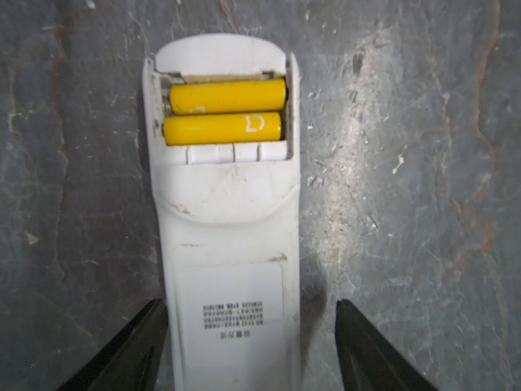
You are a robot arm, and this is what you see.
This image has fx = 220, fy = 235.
<question>Is 20 millimeters more than the distance from the fingertips to the white remote control? (yes/no)</question>
<answer>No.</answer>
